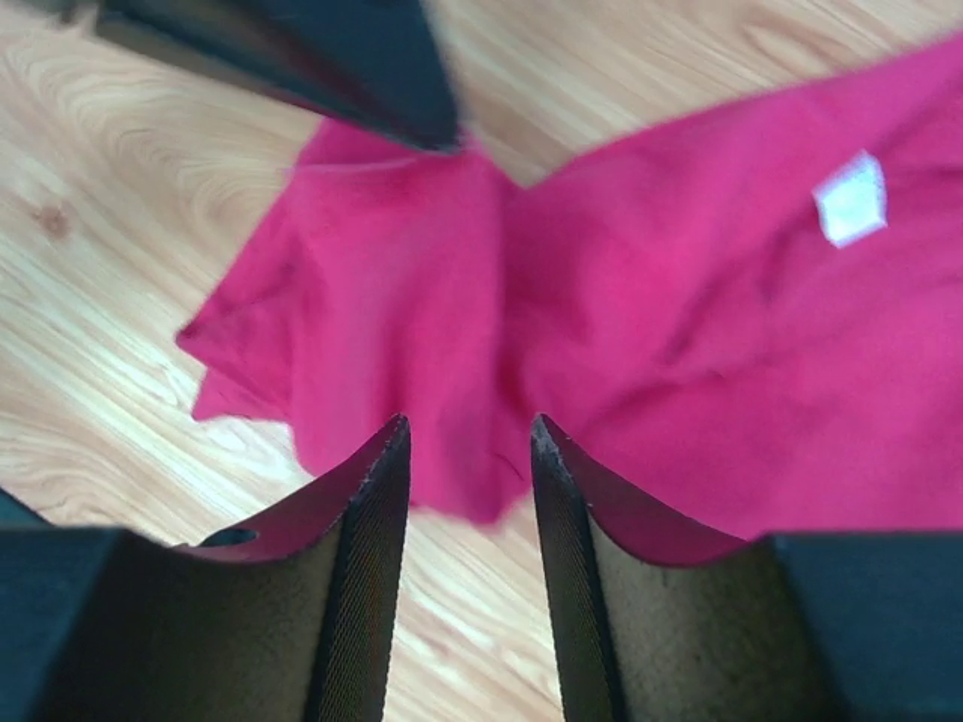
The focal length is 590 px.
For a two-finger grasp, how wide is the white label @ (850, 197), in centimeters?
~2.9 cm
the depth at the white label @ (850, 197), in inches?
~8.8 in
